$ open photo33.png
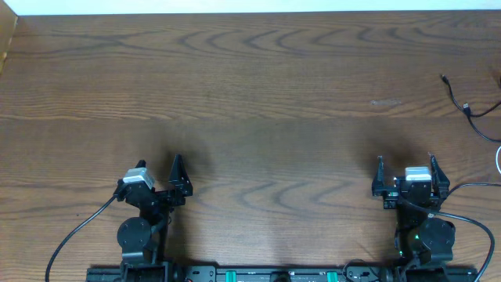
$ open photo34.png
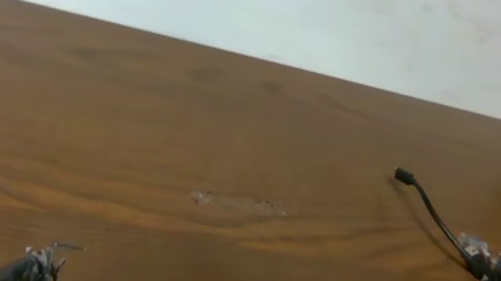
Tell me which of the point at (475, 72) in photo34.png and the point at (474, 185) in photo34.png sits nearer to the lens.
point at (474, 185) in photo34.png
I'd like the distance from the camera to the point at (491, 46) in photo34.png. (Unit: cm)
62.3
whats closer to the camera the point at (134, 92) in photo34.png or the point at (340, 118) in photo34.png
point at (134, 92) in photo34.png
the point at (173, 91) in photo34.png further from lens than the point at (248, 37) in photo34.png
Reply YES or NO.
NO
